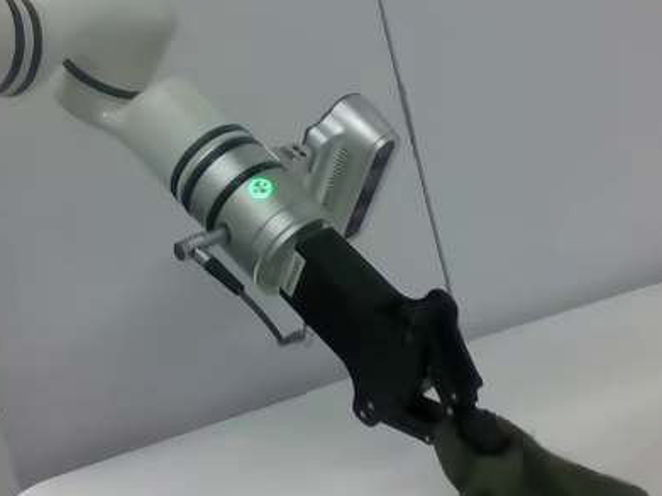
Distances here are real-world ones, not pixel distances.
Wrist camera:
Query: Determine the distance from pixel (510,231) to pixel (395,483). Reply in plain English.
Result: Just about 36.1 centimeters.
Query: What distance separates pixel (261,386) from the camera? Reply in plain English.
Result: Estimated at 89.1 centimeters.
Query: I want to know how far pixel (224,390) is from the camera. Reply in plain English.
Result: Close to 88.3 centimeters.
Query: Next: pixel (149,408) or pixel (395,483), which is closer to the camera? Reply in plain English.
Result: Going with pixel (395,483).
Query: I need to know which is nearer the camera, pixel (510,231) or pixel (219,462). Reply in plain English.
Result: Pretty sure it's pixel (219,462).
